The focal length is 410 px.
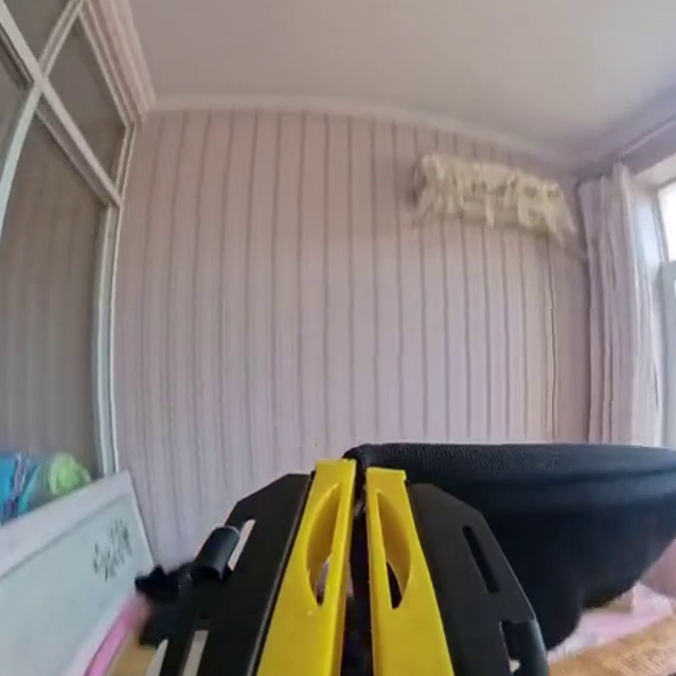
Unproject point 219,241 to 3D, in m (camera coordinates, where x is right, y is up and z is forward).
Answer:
(-0.579, 0.496, 2.008)

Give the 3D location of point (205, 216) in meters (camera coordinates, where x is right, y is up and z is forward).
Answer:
(-0.655, 0.629, 2.005)

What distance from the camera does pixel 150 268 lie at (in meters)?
1.928

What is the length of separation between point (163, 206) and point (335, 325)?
1067 mm

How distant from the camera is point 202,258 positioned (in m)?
1.983

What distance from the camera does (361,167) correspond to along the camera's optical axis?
2.192 metres

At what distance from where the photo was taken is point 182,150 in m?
2.027

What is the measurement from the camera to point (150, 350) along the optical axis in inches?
74.23

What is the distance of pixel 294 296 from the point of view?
205.3 cm

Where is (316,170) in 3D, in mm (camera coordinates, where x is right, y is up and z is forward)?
(-121, 898, 2144)

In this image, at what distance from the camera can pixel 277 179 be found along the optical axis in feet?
6.880

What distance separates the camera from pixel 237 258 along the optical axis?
2014 mm

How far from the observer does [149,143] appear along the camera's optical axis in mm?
1998
